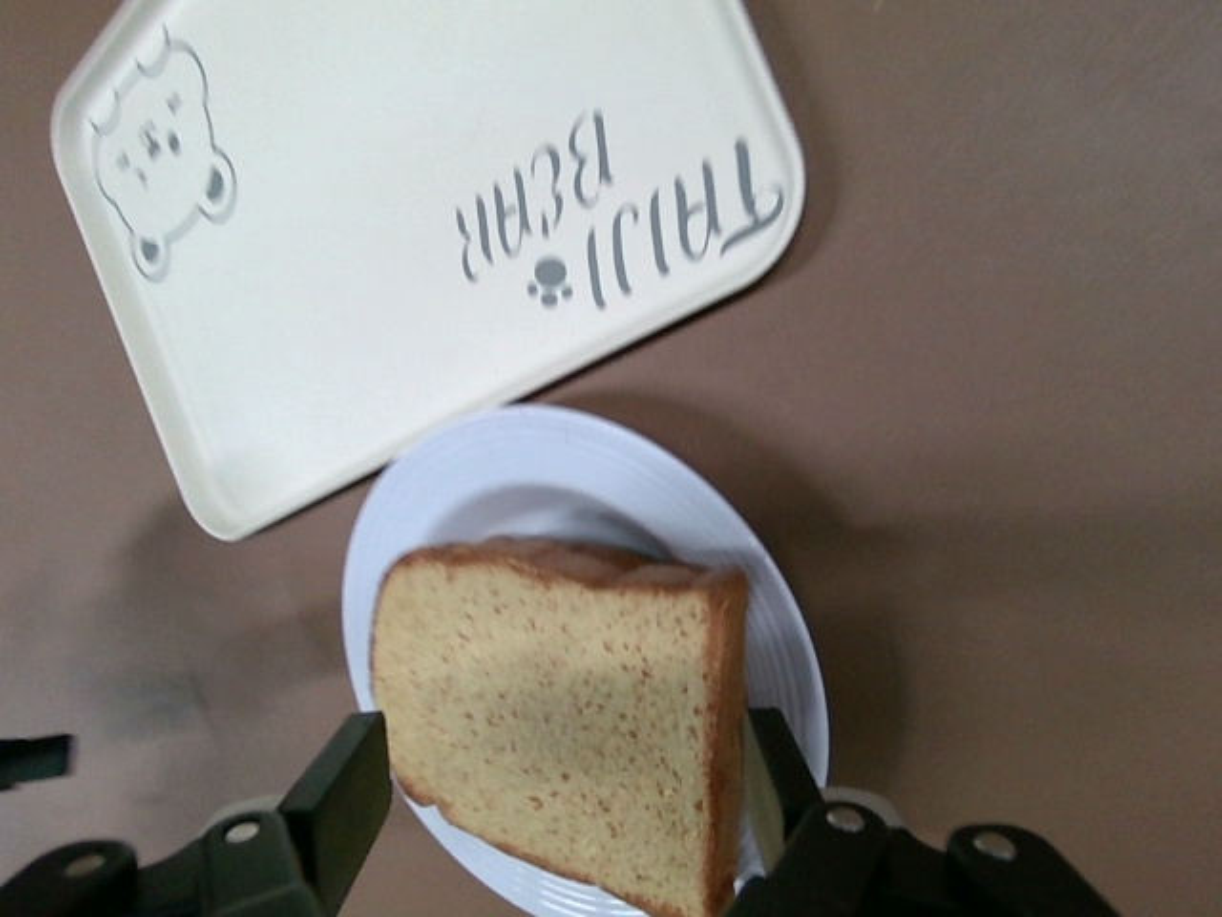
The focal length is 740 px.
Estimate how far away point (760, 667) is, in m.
0.247
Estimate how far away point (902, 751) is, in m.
0.261
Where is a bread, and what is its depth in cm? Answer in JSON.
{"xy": [562, 682], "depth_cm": 23.9}
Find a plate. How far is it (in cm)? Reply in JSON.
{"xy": [524, 469], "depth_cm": 28.4}
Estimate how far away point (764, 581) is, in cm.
23.8
